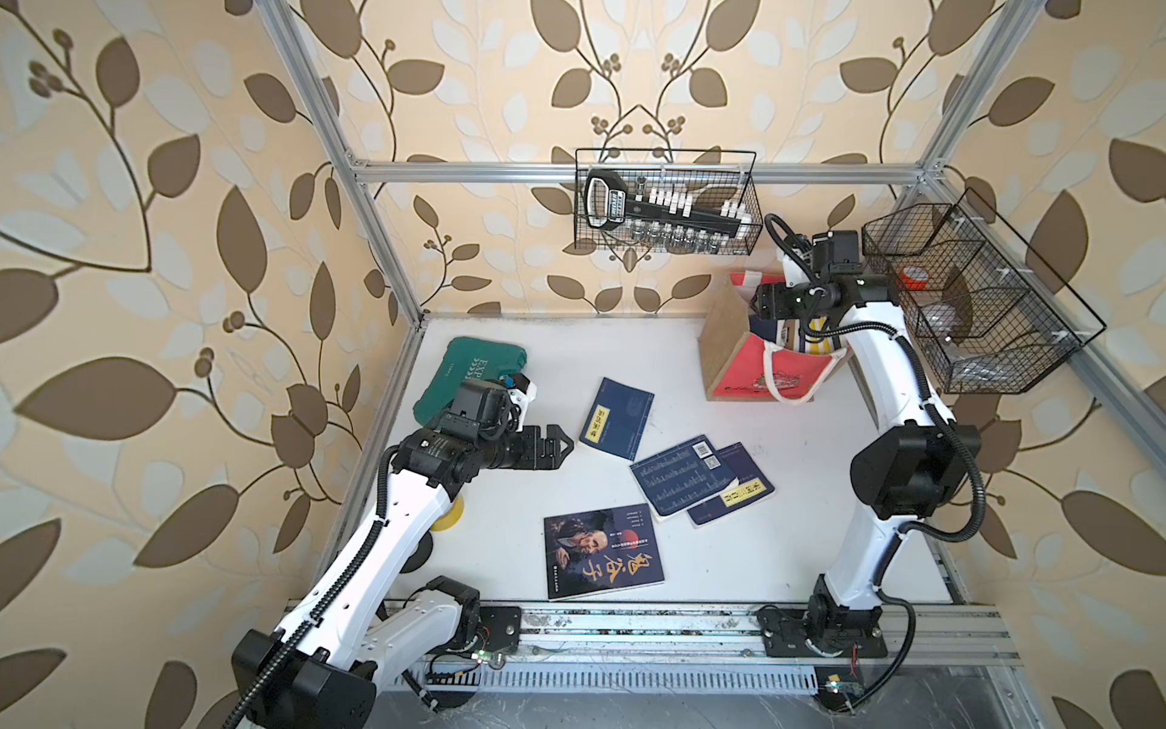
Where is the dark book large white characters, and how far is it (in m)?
(586, 553), 0.822 m
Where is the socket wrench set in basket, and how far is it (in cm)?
(613, 200), 86.2 cm
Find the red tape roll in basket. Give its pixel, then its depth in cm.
(914, 277), 81.6 cm
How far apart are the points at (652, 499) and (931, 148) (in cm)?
88.6
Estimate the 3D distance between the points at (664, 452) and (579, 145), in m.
0.649
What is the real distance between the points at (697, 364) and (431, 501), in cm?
76.6
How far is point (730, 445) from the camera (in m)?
0.966
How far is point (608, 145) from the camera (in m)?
0.900
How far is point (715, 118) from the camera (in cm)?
85.7
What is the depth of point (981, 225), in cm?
79.1
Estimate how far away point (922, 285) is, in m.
0.833
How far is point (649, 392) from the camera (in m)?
1.053
